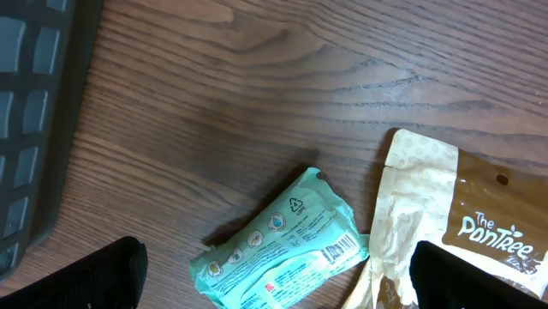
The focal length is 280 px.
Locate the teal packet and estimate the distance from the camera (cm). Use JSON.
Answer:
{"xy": [282, 253], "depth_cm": 19.8}

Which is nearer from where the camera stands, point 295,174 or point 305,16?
point 305,16

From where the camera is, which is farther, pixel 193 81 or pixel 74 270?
pixel 193 81

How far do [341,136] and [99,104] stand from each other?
0.186 metres

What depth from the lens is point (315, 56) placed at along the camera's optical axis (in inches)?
7.53

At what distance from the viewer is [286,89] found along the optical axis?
19.8 cm

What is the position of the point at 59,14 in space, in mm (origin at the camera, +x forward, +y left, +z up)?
(154, 121, 79)

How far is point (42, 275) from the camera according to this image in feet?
0.830

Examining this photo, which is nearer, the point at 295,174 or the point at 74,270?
the point at 74,270

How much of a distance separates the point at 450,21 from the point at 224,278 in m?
0.234

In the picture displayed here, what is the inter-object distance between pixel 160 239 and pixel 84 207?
7.1 centimetres

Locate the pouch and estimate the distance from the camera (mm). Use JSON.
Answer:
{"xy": [454, 233], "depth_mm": 171}

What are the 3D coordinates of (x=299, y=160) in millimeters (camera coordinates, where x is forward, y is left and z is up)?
(207, -18, -4)

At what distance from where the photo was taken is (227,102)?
0.204m

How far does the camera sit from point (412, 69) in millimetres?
187

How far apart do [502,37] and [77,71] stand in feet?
0.949

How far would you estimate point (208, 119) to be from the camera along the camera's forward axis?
0.208 metres

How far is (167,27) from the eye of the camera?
197 mm

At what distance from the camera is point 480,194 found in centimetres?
17.4
